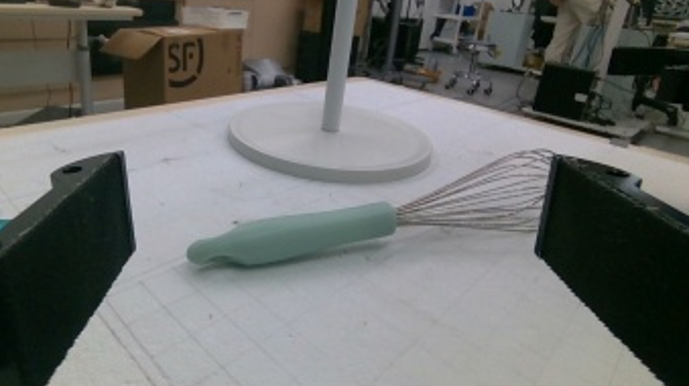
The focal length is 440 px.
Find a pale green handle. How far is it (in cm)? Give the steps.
Location: (271, 240)
Edges: (187, 254), (396, 219)
Size in the image = sqrt((396 - 187)**2 + (254 - 219)**2) = 212 px
Physical size ~ 13.0 cm
Distance from the camera = focal length * physical size / size in the image = 440 * 13.0 / 212 = 27.0 cm
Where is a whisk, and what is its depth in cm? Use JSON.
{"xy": [492, 202], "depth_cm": 36.7}
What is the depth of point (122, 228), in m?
0.094
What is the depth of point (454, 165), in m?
0.435
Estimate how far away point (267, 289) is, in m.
0.240
